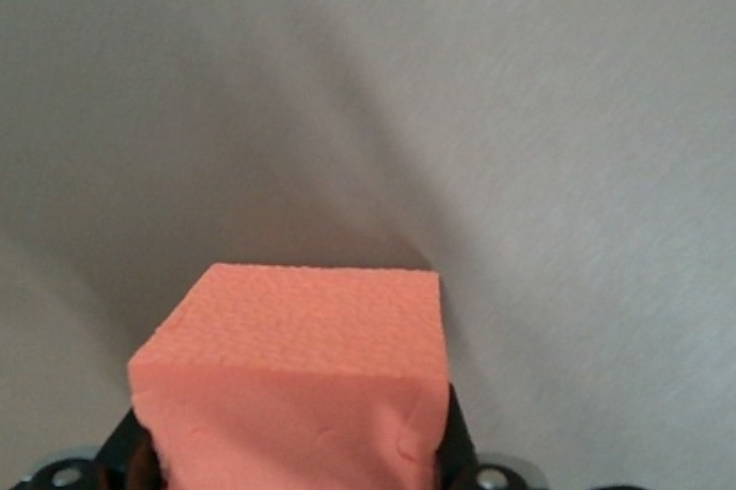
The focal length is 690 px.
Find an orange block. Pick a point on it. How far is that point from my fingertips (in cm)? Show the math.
Where the fingertips would meet: at (300, 441), depth ≈ 16.4 cm
Orange block: at (293, 385), depth ≈ 12.7 cm
Ahead = object depth − fingertip depth = 12.7 − 16.4 = -3.7 cm
Right of the fingertips ≈ 0.1 cm
Down from the fingertips ≈ -2.4 cm
Straight-line distance = √(ahead² + right² + down²) = √((-3.7)² + 0.1² + (-2.4)²) = 4.4 cm
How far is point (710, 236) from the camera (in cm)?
16.8
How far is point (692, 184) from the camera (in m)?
0.166
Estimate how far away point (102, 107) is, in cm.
17.7
